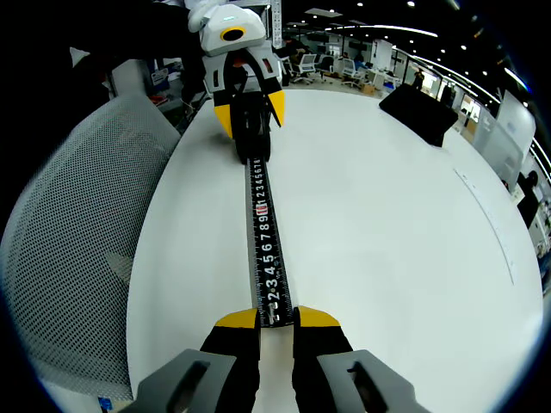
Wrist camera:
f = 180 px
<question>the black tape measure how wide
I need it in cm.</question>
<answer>The black tape measure: about 2.5 cm.</answer>
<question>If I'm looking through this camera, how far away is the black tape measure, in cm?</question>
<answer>Depth: 11.7 cm.</answer>
